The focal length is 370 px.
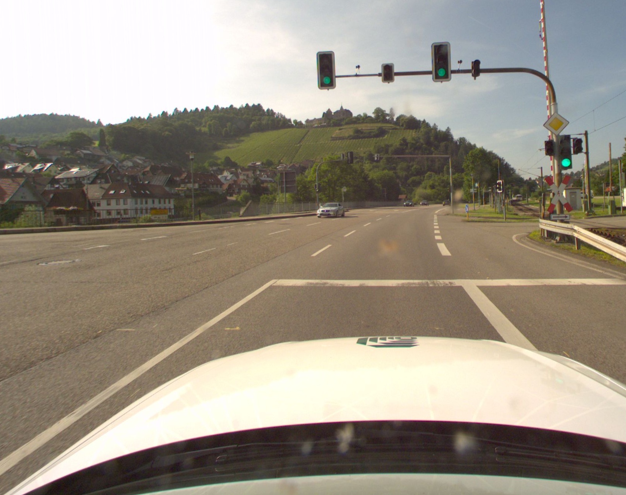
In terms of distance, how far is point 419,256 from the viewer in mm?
9754

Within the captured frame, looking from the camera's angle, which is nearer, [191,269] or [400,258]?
[191,269]

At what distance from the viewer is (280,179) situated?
42.3 metres

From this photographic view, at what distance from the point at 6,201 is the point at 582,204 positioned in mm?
99052

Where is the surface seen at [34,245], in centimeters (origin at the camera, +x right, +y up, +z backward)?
(-901, 19, -1435)

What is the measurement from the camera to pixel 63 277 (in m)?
8.47

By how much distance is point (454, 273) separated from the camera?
734 cm

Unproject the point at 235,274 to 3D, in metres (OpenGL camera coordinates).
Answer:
(-1.50, -0.52, -8.20)

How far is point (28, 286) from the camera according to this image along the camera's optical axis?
25.3 feet

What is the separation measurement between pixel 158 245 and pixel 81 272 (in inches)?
185

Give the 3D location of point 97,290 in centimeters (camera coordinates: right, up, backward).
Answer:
(-347, -65, -709)

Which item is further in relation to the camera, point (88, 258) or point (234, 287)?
point (88, 258)

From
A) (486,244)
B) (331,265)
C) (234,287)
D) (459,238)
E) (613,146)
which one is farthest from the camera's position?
(613,146)

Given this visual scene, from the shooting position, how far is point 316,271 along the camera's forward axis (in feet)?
27.1

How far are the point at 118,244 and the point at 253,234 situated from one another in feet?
16.7

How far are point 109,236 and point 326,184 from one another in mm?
56799

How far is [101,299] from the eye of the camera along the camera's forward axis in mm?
6530

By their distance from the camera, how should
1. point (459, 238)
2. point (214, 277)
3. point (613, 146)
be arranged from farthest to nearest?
point (613, 146) > point (459, 238) > point (214, 277)

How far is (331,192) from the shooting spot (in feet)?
236

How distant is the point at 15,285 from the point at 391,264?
7107 mm

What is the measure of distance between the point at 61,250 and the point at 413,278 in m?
10.9

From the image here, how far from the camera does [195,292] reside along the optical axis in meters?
6.73

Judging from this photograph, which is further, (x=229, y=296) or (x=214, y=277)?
(x=214, y=277)
